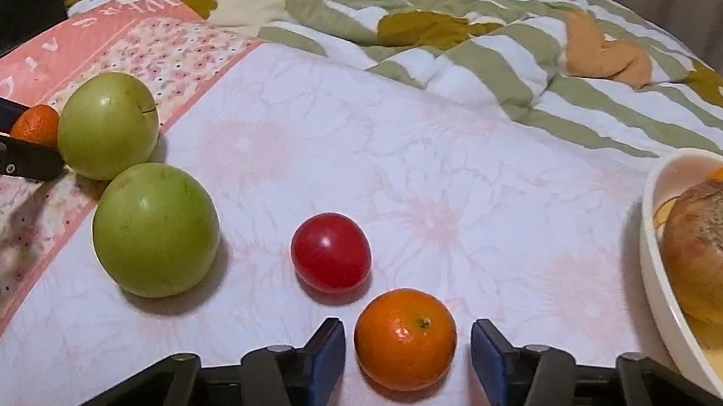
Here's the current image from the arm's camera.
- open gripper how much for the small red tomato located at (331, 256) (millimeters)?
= 31
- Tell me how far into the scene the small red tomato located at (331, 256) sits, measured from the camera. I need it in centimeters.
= 16.7
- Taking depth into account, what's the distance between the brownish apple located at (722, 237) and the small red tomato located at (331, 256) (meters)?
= 0.172
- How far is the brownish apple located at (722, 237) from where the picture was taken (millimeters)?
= 163
